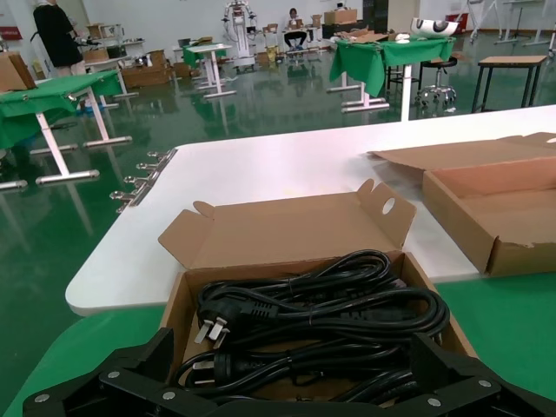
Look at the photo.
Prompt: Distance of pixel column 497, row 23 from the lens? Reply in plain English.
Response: The distance from the camera to pixel column 497, row 23 is 5.08 metres.

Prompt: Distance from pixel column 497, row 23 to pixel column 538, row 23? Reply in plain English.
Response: The estimated distance from pixel column 497, row 23 to pixel column 538, row 23 is 0.69 metres.

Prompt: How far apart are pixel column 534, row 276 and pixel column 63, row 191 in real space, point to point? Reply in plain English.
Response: As the crow flies, pixel column 534, row 276 to pixel column 63, row 191 is 2.97 metres.

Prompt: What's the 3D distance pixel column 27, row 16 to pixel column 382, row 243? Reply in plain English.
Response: The 3D distance between pixel column 27, row 16 and pixel column 382, row 243 comes to 6.35 metres.

